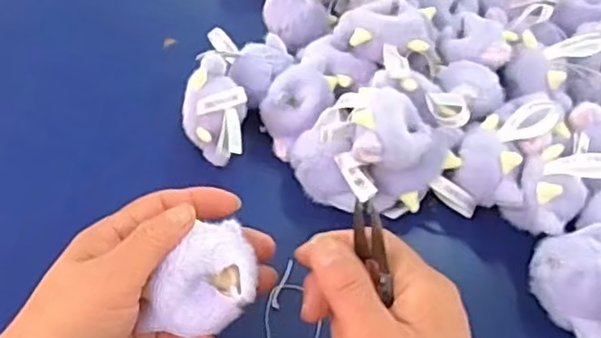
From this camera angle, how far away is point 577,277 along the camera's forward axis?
0.41 meters

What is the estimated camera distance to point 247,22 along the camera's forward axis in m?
0.59

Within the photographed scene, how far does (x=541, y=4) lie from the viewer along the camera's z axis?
0.56m

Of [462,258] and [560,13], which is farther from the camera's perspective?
[560,13]

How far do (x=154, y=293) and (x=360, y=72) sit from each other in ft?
0.85

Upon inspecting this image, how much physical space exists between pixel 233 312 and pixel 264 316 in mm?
93

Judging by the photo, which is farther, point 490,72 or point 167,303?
point 490,72

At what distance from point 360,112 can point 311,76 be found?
0.07 m

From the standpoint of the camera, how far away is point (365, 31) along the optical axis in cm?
49.9

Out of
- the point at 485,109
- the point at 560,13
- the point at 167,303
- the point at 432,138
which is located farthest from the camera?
the point at 560,13

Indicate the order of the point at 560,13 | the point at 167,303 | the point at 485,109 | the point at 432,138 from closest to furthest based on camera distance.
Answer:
the point at 167,303 < the point at 432,138 < the point at 485,109 < the point at 560,13

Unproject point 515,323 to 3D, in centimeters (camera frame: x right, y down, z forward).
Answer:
(13.2, 9.6, 42.9)

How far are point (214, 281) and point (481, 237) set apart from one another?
21.9 centimetres

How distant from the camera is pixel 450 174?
467 mm

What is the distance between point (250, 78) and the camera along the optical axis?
499 mm

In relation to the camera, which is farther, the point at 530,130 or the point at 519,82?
the point at 519,82

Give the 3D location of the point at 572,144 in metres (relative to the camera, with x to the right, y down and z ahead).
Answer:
(0.181, -0.017, 0.467)

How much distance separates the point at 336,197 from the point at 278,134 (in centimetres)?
6.8

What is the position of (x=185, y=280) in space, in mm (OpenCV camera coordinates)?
(-58, 56, 319)

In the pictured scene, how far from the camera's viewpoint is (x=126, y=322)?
12.25 inches

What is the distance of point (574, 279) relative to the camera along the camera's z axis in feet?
1.34

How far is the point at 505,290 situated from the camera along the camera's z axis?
1.454 ft

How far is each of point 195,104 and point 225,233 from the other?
0.510 feet
